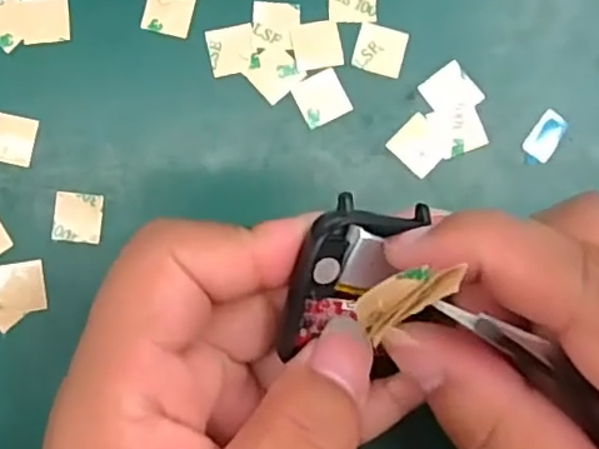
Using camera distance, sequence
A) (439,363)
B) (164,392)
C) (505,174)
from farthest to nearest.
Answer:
(505,174)
(439,363)
(164,392)

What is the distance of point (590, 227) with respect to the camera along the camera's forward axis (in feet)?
0.560

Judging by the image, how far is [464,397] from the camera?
18.0 centimetres

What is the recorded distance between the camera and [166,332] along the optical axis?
0.162 meters

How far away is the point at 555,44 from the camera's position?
0.790ft

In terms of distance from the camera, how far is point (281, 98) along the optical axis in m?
0.227

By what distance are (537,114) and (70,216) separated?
15.0cm

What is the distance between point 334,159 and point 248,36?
48 millimetres

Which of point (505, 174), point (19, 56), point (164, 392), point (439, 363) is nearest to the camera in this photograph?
point (164, 392)

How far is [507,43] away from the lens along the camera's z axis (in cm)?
23.8

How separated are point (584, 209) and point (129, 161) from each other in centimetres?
12.6

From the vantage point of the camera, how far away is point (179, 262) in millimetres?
166

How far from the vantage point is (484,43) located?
0.237 m

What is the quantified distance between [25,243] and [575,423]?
154 mm

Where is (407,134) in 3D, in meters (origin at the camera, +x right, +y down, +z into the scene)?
(0.033, -0.029, 0.233)

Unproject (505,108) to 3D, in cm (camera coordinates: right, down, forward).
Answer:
(6.4, -3.8, 23.8)

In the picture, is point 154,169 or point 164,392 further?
point 154,169

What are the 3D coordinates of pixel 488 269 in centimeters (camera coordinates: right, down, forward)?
(3.9, 0.9, 16.3)

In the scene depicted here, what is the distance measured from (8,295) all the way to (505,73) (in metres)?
0.172

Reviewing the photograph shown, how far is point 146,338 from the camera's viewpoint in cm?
15.9

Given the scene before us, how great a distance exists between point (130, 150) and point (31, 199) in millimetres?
35

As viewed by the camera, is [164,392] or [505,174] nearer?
[164,392]

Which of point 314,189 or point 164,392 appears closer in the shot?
point 164,392
